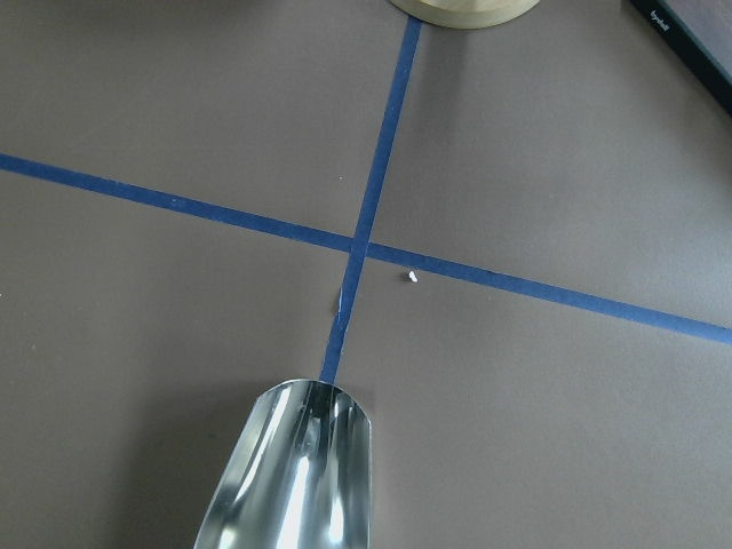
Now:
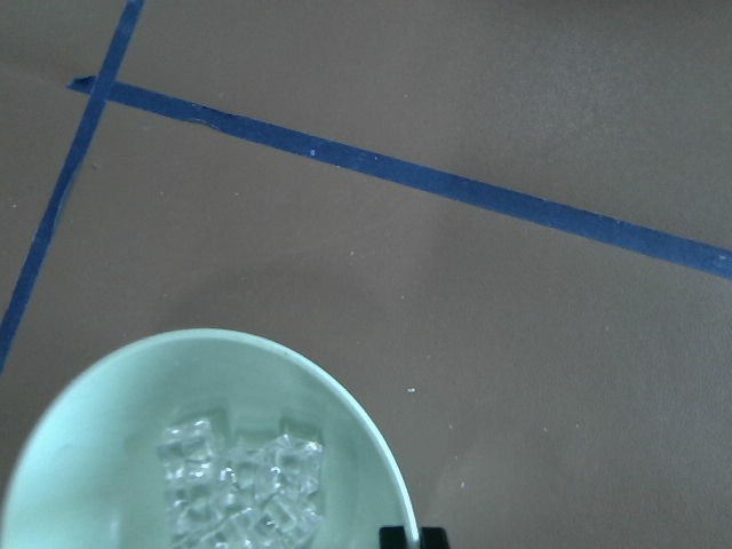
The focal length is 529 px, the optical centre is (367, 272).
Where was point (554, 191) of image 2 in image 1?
[79, 166]
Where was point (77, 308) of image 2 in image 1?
out of view
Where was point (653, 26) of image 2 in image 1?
[134, 63]
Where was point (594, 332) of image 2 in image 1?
[103, 248]
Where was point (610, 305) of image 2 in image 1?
[112, 232]
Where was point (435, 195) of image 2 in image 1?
[6, 171]
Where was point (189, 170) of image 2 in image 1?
out of view
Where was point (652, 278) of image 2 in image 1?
[135, 214]
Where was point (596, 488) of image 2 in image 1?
[107, 337]
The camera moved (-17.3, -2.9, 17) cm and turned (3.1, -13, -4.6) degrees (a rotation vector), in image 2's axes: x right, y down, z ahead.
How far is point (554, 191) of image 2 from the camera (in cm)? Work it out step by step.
In image 1: (79, 166)
Lens distortion: small
Without the rotation = (79, 166) rotated by (-3.1, 13, 4.6) degrees = (229, 187)
Shift in x = 229 - 554 = -325 px
Pixels from centre = 229 - 367 = -138 px
Depth = (focal length * move right - pixels from centre * move ahead) / shift = (529 * (-17.3) - (-138) * 17) / (-325) = (-9151.7 - (-2346)) / (-325) = -6805.7 / (-325) = 20.9 cm
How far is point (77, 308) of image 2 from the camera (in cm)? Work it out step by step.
In image 1: out of view, so can't triangulate
Depth ≈ 24.1 cm
